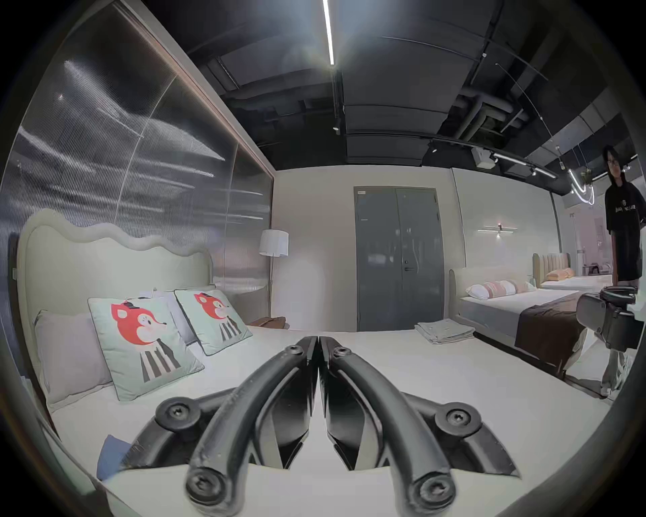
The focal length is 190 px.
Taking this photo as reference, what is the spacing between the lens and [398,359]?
779mm

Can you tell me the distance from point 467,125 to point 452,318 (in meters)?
3.359

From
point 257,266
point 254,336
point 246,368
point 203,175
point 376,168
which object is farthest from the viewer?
point 376,168

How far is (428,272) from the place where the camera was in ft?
8.917

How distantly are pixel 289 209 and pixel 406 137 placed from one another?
215.8cm

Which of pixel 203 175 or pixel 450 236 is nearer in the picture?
pixel 203 175

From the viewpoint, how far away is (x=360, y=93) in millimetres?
1506

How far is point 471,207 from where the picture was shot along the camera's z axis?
2.665 meters

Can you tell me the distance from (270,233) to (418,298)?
2.355 meters

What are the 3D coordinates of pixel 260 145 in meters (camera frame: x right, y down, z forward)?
(-1.278, -2.268, 3.298)

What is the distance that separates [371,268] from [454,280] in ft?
4.423

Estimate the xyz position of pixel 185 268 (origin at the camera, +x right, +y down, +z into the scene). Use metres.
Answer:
(-1.026, 0.073, 1.178)

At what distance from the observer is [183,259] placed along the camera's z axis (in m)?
1.174

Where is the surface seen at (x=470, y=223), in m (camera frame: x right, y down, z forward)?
(2.542, -0.600, 2.651)

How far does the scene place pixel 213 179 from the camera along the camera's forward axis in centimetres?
159.5

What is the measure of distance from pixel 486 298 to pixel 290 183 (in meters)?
3.552

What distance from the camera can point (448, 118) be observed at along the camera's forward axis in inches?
96.26

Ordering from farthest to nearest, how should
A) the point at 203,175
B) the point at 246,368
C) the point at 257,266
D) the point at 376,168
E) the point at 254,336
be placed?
the point at 376,168, the point at 257,266, the point at 203,175, the point at 254,336, the point at 246,368

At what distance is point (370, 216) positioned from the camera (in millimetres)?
2905

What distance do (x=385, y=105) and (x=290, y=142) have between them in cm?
211.9

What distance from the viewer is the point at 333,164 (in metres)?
3.062

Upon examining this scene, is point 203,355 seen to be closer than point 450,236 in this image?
Yes
